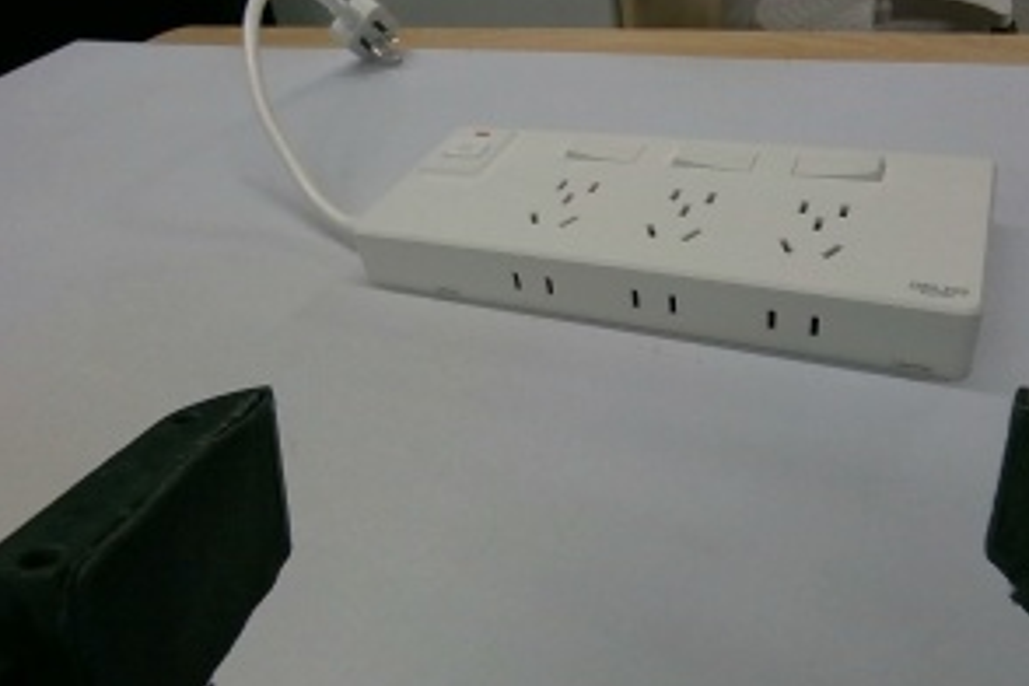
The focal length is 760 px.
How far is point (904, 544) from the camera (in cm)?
17.9
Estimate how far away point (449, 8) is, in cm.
162.4
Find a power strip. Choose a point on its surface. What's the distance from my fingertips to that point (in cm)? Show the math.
Where the fingertips would meet: at (625, 408), depth: about 11.2 cm
Power strip: at (796, 250), depth: about 23.2 cm
Ahead = object depth - fingertip depth = 23.2 - 11.2 = 12.0 cm
Right of the fingertips: about 6.1 cm
Down from the fingertips: about -4.1 cm
Distance = sqrt(ahead^2 + right^2 + down^2) = sqrt(12.0^2 + 6.1^2 + (-4.1)^2) = 14.1 cm
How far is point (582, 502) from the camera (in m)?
0.202
